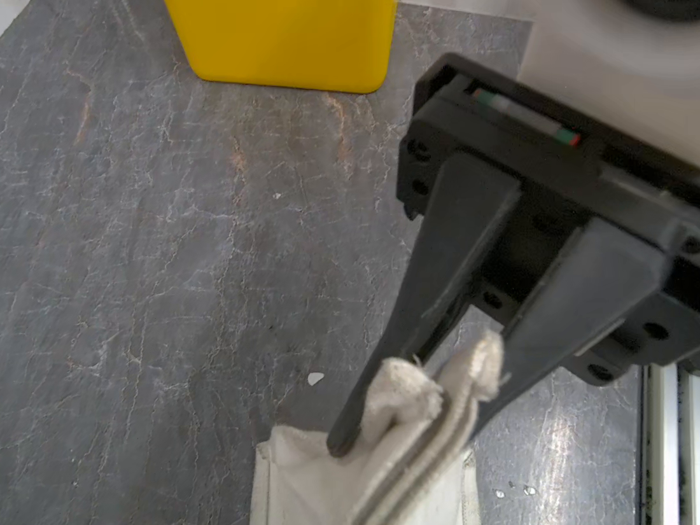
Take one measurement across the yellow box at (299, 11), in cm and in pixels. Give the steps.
Actual size ~ 18.8 cm
Edge pixels: (169, 11), (394, 11)
Apparent size = 394 - 169 = 225 px
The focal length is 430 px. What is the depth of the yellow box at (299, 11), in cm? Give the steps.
Distance from the camera = focal length * actual size / apparent size = 430 * 18.8 / 225 = 35.9 cm
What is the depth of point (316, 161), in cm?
37.6
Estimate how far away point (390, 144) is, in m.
0.378
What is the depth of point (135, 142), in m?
0.394
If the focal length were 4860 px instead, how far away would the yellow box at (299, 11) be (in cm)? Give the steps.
Distance from the camera = focal length * actual size / apparent size = 4860 * 18.8 / 225 = 406.1 cm
